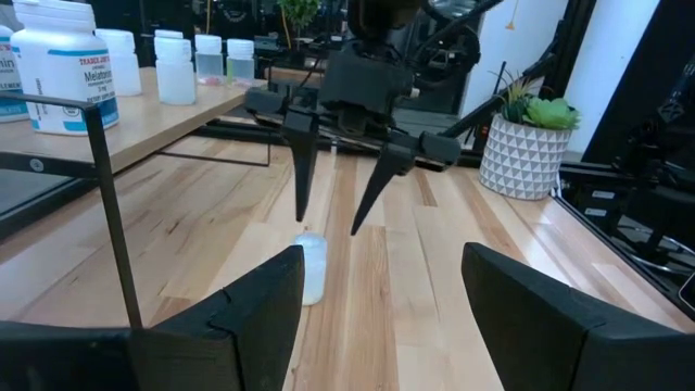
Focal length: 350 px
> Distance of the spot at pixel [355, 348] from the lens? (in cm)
29cm
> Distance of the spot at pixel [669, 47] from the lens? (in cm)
220cm
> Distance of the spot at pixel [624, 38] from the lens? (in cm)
282cm
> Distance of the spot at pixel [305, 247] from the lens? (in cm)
30cm
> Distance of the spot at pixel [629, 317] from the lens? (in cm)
6cm
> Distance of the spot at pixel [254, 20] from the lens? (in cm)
341cm
